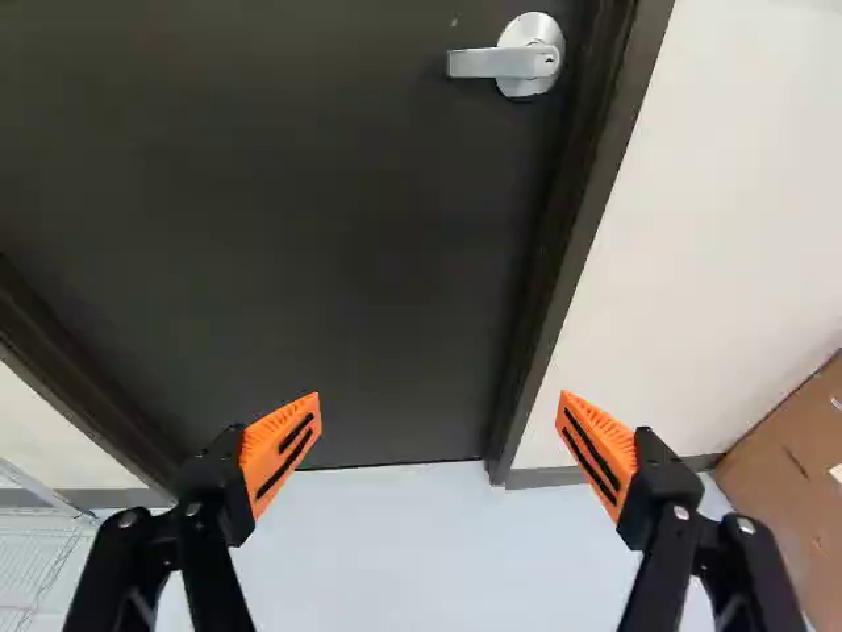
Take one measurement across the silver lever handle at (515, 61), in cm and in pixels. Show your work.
True size ≈ 12.5 cm
Edges: (447, 61), (559, 61)
Size in pixels = 559 - 447 = 112 px
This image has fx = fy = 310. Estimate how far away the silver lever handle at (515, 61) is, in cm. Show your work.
Distance = focal length × true size / size in pixels = 310 × 12.5 / 112 = 34.6 cm
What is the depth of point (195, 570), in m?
0.085
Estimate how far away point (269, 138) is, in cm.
42.4
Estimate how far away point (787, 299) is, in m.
0.576
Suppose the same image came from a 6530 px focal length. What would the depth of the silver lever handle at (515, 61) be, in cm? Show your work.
Distance = focal length × true size / size in pixels = 6530 × 12.5 / 112 = 728.8 cm
